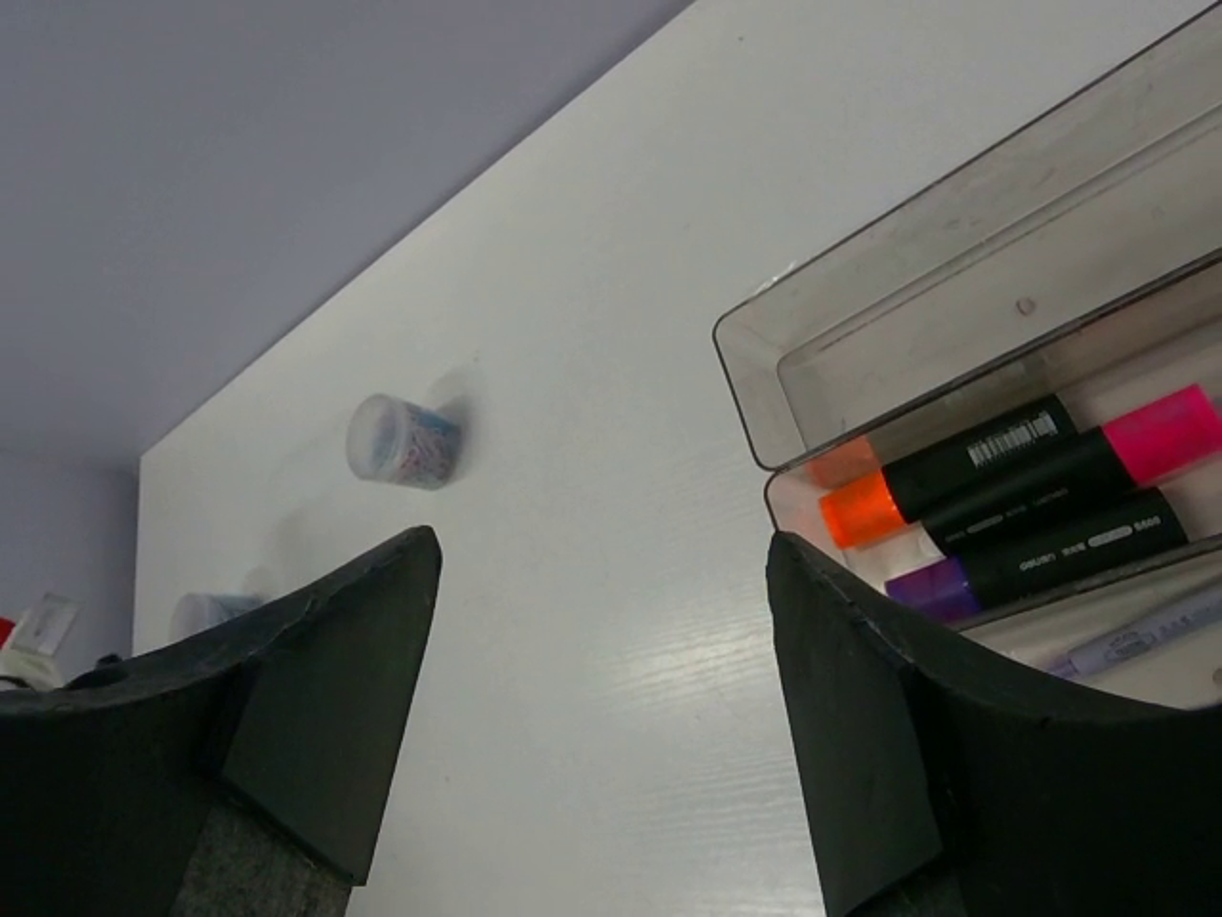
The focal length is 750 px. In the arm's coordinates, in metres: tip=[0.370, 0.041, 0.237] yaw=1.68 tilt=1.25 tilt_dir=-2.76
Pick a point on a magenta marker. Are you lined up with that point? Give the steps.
Magenta marker: pixel (1114, 459)
Where the gripper would land, going straight down: (952, 610)
Offset right in the picture ≈ 0.068 m
Offset up in the picture ≈ 0.049 m
Picture right, in the arm's axes = (cos(yaw), sin(yaw)) = (cos(1.68), sin(1.68)) = (-0.109, 0.994)
Picture up, in the arm's axes = (-sin(yaw), cos(yaw)) = (-0.994, -0.109)
Move = offset right × picture right + offset up × picture up = 0.068 × (-0.109, 0.994) + 0.049 × (-0.994, -0.109) = (-0.056, 0.062) m
Target = tip + move = (0.370, 0.041) + (-0.056, 0.062) = (0.314, 0.103) m
Length of the move = √((-0.056)² + 0.062²) = 0.084 m
Lined up (within 0.02 m)? 0.084 ≥ 0.02, so no
